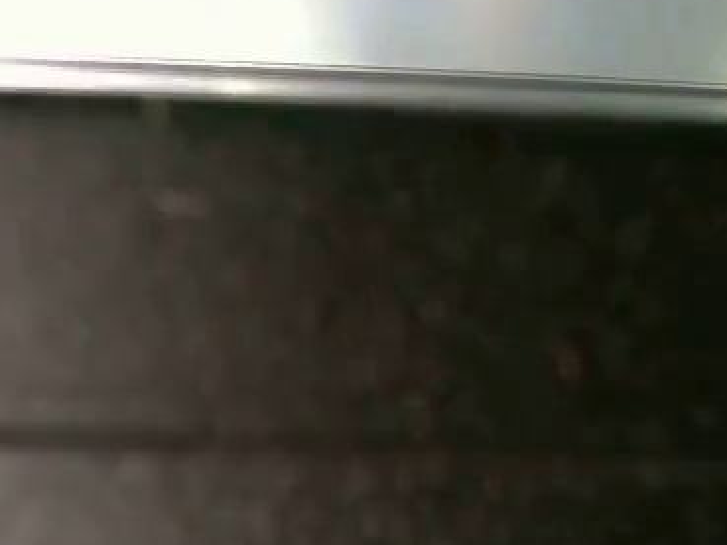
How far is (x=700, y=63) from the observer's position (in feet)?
0.61

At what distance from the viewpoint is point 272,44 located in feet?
0.66

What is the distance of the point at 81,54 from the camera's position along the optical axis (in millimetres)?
206

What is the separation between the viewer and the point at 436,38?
196mm

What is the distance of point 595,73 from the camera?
0.19 metres

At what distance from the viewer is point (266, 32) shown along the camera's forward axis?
7.91 inches

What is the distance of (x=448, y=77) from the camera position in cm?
19.5

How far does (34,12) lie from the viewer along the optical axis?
8.22 inches

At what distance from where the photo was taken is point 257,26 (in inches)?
7.93

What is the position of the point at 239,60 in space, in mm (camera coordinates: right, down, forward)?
(-30, -53, 201)

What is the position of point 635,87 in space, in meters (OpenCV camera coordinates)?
(0.068, -0.046, 0.190)

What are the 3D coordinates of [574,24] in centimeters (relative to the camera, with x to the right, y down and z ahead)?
(5.3, -6.2, 19.2)

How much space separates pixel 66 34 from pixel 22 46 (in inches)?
0.45
